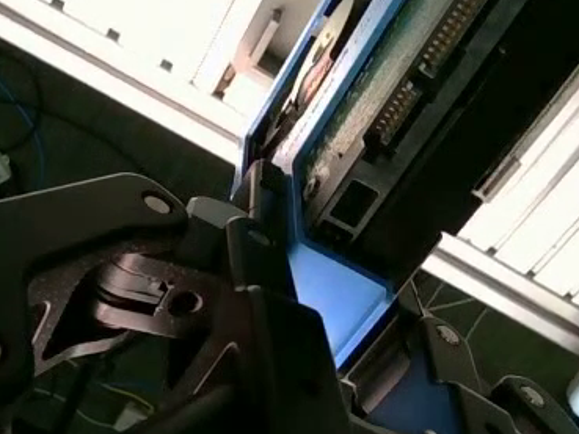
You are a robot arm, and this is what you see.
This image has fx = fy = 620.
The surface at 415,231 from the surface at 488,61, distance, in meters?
Roughly 0.04 metres.
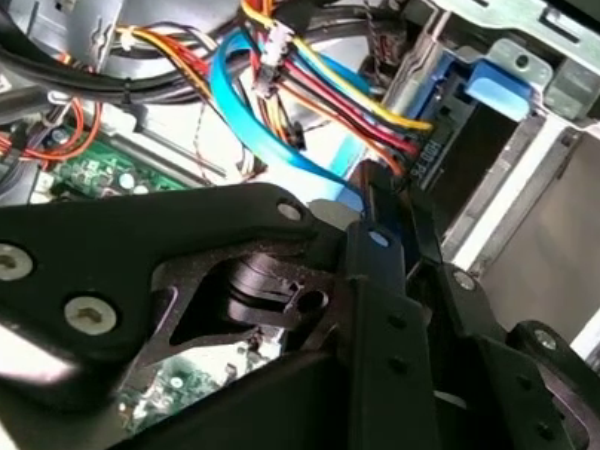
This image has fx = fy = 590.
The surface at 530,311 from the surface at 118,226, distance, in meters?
Roughly 0.21 metres.
